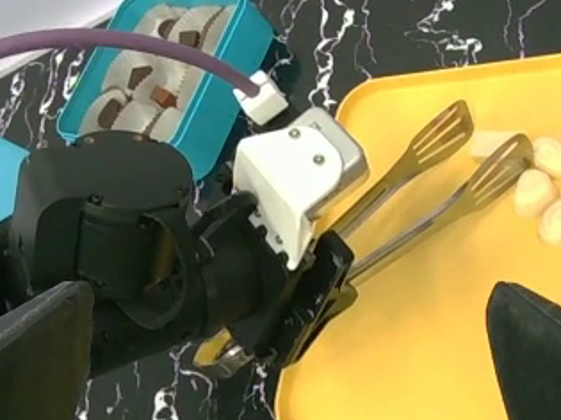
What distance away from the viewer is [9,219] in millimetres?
343

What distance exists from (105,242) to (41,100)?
2.164ft

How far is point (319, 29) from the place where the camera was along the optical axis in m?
0.678

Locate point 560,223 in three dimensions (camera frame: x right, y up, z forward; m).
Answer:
(0.186, -0.009, 0.458)

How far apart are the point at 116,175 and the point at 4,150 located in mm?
643

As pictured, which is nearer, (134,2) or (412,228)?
(412,228)

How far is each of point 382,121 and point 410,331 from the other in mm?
185

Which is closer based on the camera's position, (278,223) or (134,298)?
(134,298)

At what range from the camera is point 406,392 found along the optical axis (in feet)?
1.548

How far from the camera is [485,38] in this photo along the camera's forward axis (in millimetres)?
569

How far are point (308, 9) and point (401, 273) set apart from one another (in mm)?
315

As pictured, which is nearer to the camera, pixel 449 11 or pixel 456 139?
pixel 456 139

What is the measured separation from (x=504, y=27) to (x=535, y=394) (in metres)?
0.501

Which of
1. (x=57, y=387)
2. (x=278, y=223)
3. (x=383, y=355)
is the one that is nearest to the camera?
(x=57, y=387)

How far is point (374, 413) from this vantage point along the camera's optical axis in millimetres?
477

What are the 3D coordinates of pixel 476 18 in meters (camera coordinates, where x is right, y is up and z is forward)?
(0.166, 0.161, 0.584)

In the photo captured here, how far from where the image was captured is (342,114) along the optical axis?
60.0 centimetres

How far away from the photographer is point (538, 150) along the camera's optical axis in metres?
0.487

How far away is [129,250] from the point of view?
0.293 metres

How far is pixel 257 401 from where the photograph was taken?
53.6 cm

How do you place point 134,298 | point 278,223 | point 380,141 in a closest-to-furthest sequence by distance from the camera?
point 134,298
point 278,223
point 380,141

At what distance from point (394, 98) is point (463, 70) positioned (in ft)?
0.208

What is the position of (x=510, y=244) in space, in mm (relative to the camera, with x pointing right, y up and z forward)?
(159, -24, 478)
